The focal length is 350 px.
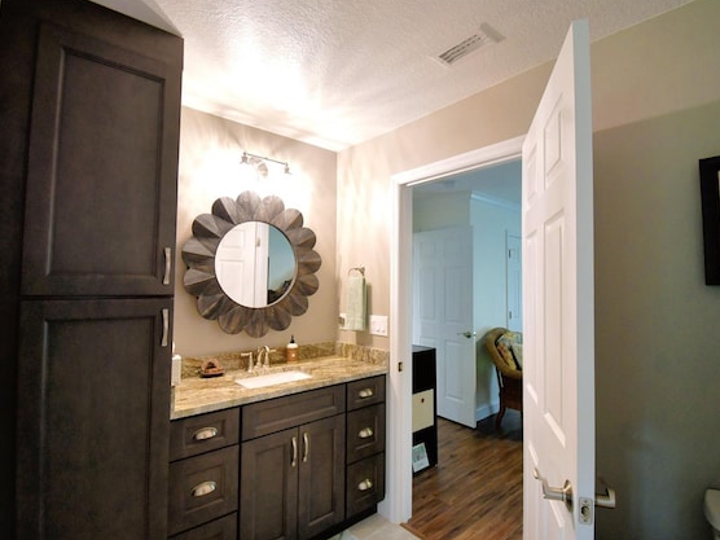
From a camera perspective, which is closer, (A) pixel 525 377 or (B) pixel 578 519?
(B) pixel 578 519

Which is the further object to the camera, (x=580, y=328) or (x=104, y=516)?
(x=104, y=516)

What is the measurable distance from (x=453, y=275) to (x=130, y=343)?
10.2ft

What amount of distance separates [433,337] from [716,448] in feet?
9.21

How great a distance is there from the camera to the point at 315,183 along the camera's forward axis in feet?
8.48

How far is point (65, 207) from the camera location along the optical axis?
3.61 ft

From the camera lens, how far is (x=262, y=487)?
1685 mm

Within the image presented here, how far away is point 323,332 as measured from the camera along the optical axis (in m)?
2.57

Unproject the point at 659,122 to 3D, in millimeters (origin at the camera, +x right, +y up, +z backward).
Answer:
(1100, 541, -1268)

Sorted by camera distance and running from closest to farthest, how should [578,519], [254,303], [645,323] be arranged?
[578,519] → [645,323] → [254,303]

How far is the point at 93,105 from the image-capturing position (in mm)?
1154

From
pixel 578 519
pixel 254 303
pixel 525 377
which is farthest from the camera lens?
pixel 254 303

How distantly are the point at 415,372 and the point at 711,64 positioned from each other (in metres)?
2.31

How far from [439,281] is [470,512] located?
2184mm

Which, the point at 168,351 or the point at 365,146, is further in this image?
the point at 365,146

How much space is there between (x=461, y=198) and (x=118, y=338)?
11.2ft

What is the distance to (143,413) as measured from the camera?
122 cm

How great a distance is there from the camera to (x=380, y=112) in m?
2.09

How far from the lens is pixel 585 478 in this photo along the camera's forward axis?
0.81 metres

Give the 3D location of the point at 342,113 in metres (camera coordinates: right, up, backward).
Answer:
(-0.10, 0.95, -2.12)

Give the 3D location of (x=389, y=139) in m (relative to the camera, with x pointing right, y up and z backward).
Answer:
(0.20, 0.88, -2.34)

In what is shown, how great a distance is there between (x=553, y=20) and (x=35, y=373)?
216 cm

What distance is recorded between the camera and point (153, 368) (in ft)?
4.06
